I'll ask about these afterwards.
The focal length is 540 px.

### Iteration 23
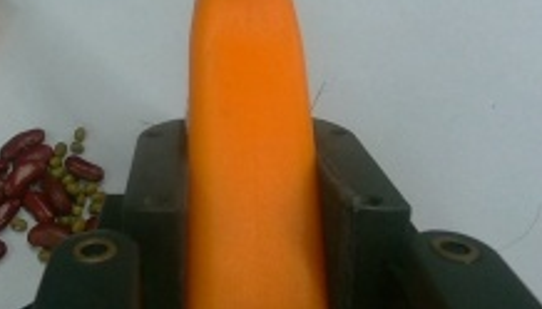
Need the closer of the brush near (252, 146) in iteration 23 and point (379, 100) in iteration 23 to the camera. the brush near (252, 146) in iteration 23

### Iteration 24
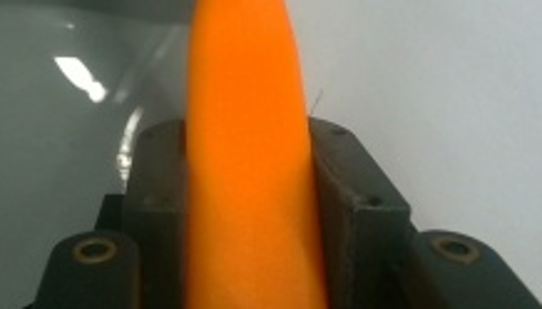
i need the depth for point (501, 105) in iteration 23 roughly 22.8 cm
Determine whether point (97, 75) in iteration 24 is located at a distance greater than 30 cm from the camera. no
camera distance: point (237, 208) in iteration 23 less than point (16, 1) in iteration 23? yes
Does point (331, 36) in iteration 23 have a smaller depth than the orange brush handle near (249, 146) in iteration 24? no
